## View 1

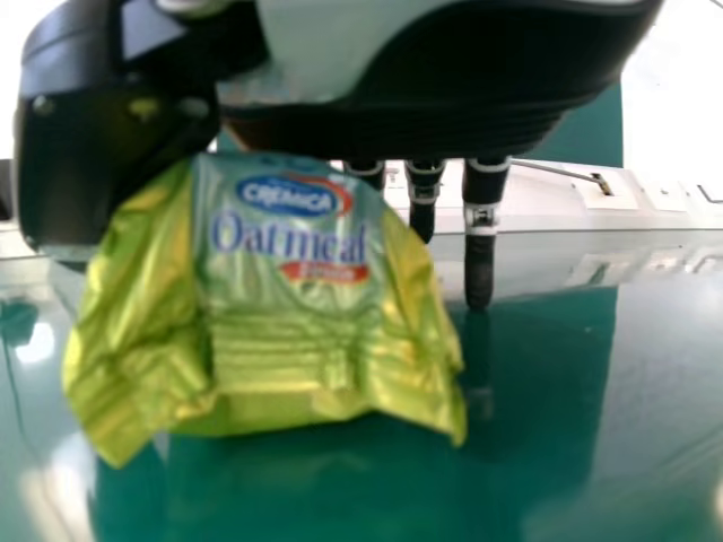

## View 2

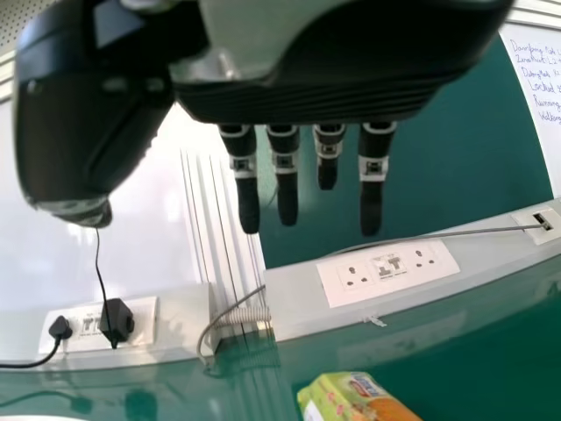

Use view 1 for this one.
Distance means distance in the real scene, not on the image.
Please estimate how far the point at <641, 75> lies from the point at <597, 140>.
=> 19.0 centimetres
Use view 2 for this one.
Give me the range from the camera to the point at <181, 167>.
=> 58.3 centimetres
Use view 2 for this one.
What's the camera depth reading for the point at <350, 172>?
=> 60.1 centimetres
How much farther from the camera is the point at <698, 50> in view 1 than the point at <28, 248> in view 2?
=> 15.2 centimetres
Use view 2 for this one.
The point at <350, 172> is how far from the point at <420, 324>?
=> 30.1 centimetres
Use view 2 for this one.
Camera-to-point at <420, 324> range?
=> 41.3 centimetres
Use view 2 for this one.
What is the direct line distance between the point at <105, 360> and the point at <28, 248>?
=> 31.4 centimetres
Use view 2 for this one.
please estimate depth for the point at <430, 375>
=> 30.7 centimetres
